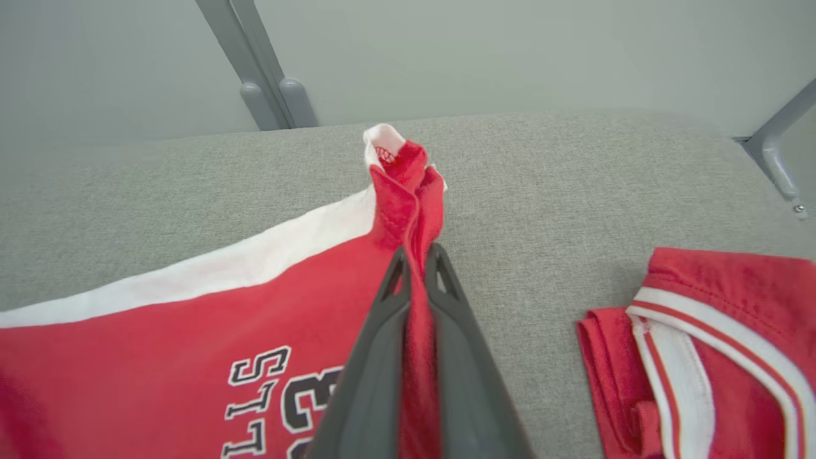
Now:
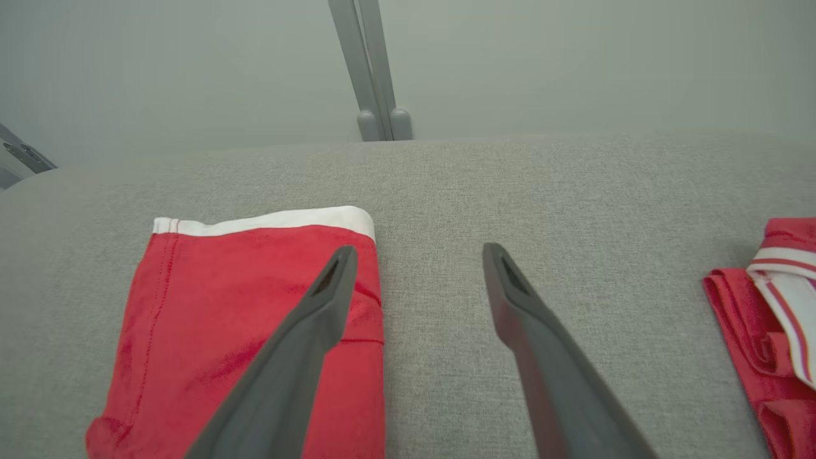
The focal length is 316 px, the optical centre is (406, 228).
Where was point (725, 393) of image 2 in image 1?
out of view
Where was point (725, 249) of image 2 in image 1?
[608, 276]
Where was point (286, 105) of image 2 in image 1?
[148, 79]
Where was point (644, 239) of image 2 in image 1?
[517, 269]
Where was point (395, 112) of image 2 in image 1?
[285, 83]
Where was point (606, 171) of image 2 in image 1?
[487, 175]
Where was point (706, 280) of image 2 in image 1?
[579, 325]
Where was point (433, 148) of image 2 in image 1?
[291, 147]
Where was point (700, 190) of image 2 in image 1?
[589, 196]
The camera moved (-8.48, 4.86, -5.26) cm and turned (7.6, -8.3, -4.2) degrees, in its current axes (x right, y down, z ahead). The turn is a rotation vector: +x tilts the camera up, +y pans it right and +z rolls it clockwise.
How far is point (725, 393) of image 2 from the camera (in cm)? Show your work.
In image 1: out of view, so can't triangulate
Estimated depth: about 16.7 cm
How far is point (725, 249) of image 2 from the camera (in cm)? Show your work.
In image 1: (608, 276)
Lens distortion: too large to triangulate
Estimated depth: about 22.0 cm
